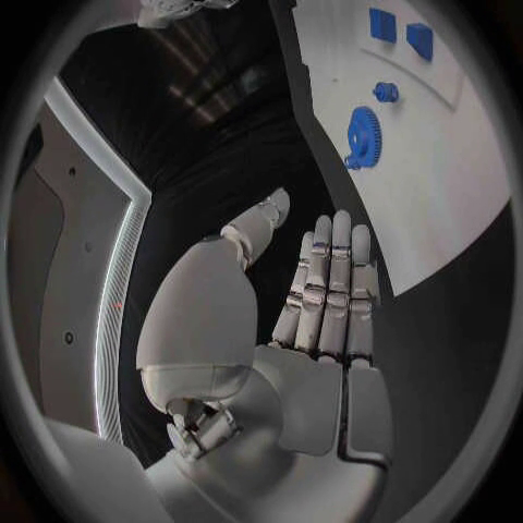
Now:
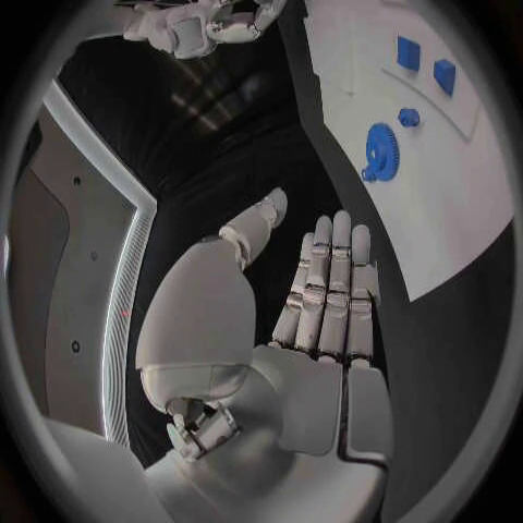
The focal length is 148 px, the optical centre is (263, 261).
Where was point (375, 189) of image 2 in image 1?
[358, 177]
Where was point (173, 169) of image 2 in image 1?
[169, 161]
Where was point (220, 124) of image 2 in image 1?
[217, 116]
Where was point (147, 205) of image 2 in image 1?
[142, 197]
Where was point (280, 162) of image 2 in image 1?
[274, 156]
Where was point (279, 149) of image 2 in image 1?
[274, 143]
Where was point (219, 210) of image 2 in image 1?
[212, 203]
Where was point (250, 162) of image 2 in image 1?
[244, 156]
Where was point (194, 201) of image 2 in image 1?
[188, 193]
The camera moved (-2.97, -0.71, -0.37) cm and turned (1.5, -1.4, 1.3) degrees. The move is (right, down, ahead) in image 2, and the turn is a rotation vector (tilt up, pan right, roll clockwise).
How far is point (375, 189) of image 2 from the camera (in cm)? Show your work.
Match in image 1: (358, 177)
Lens distortion: too large to triangulate
Depth by eye: about 18.4 cm
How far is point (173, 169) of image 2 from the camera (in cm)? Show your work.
Match in image 1: (169, 161)
Lens distortion: too large to triangulate
Depth by eye: about 125.5 cm
